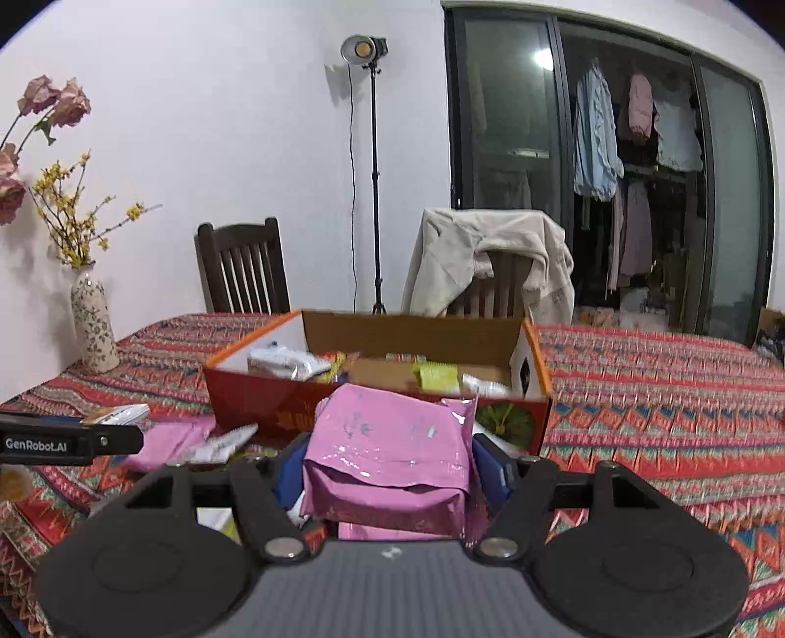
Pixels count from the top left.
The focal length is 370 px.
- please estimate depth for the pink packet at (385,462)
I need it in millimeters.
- 114 millimeters
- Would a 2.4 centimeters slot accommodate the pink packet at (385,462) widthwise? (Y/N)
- N
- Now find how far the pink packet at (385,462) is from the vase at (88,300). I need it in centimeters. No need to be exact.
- 61 centimeters
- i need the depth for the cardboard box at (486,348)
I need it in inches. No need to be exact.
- 19 inches
